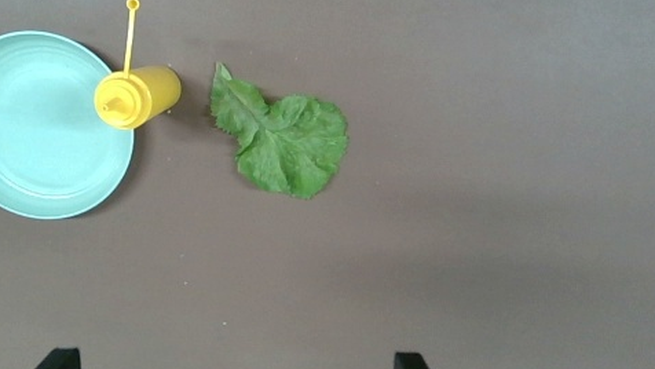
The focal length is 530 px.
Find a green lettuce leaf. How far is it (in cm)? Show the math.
Pixel: (291, 139)
Endpoints: (215, 116), (338, 161)
Apparent span = √((338 - 215)² + (161 - 116)²) = 131 px
Actual span ≈ 14.1 cm
Depth = focal length · actual span / apparent span = 530 · 14.1 / 131 = 57.0 cm
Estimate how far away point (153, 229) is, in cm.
60.6
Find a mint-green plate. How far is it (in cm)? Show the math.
Pixel: (30, 141)
Endpoints: (3, 36), (69, 214)
Apparent span = √((69 - 3)² + (214 - 36)²) = 190 px
Actual span ≈ 19.6 cm
Depth = focal length · actual span / apparent span = 530 · 19.6 / 190 = 54.7 cm
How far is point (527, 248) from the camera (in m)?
0.608
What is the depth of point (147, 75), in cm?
47.3
